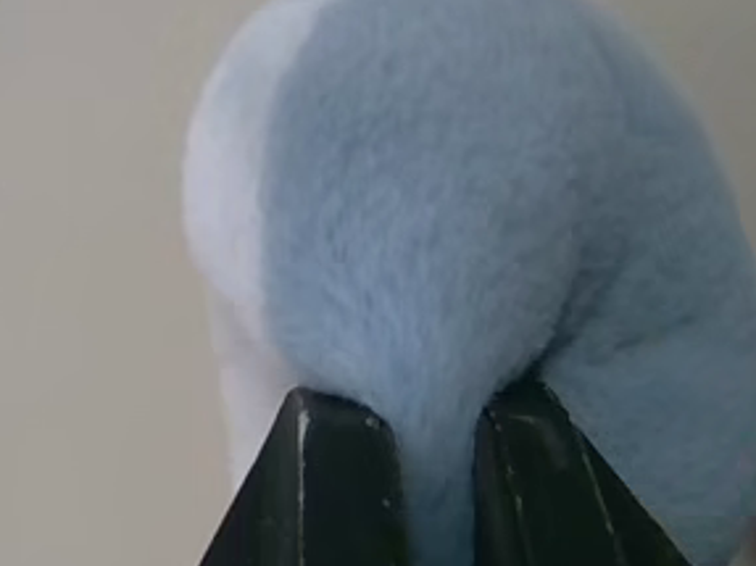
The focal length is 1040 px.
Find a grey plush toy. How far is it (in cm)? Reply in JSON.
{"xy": [457, 193], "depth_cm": 8.4}
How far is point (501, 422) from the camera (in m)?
0.08
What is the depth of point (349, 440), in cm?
7.8
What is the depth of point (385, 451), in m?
0.08
